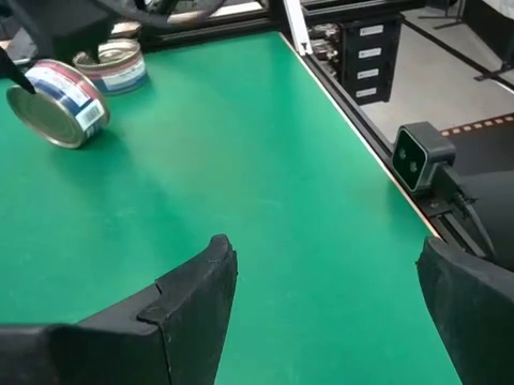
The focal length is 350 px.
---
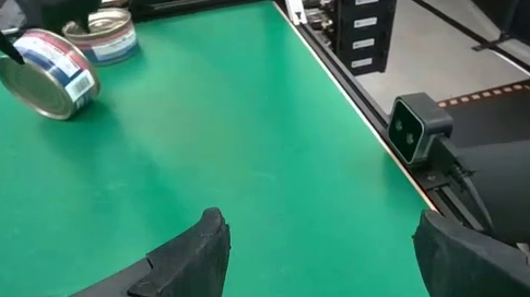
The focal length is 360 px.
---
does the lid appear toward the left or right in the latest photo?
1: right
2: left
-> 2: left
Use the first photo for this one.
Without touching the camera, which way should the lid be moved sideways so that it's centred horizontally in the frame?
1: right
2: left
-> 1: right
